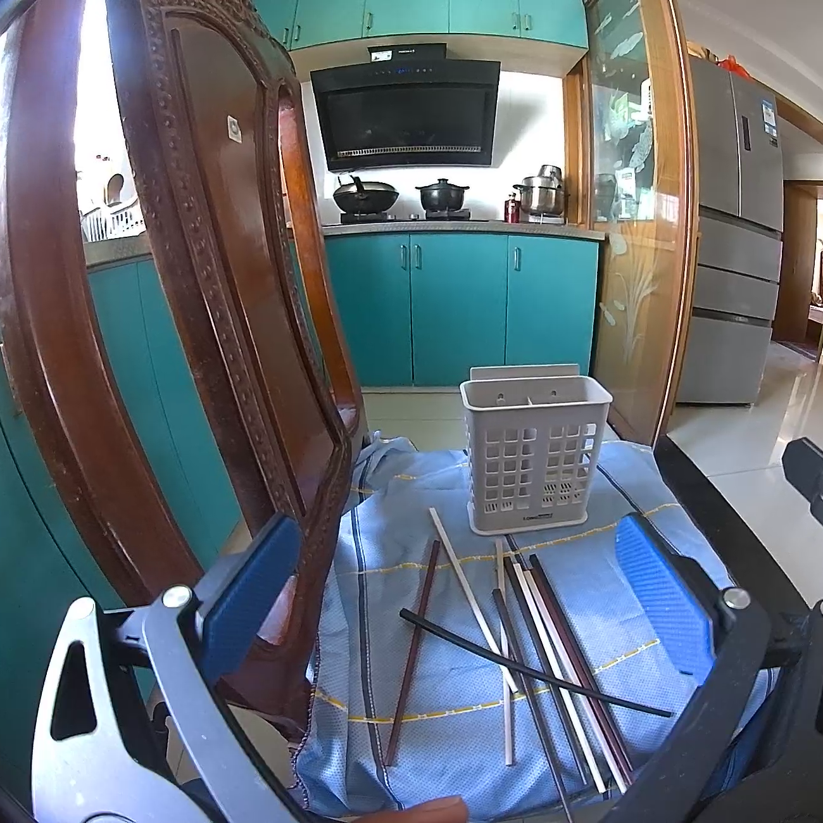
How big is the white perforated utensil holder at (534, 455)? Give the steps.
Physical size: about 18.2 cm
Edges: (534, 366), (545, 528)
Size in the image = sqrt((545 - 534)^2 + (528 - 366)^2) = 162 px
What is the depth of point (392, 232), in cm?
151.9
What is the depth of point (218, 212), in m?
0.198
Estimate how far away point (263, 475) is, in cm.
22.9
